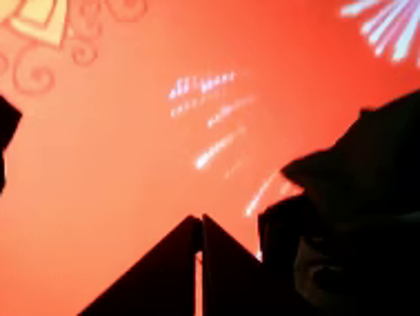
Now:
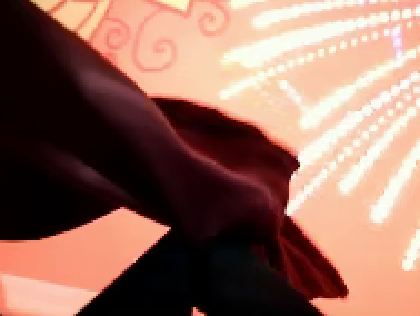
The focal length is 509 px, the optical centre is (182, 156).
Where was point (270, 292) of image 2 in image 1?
on the gripper
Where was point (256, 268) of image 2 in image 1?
on the gripper
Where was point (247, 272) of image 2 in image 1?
on the gripper
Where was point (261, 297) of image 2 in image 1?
on the gripper
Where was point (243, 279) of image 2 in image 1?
on the gripper
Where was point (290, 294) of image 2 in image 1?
on the gripper
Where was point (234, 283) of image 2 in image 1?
on the gripper
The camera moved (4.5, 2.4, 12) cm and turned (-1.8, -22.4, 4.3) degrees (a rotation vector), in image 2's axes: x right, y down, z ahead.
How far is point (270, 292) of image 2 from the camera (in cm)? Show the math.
In image 1: it moves with the camera, so can't triangulate
Depth ~ 11.1 cm
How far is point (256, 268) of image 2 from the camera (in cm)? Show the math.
In image 1: it moves with the camera, so can't triangulate
Depth ~ 12.4 cm
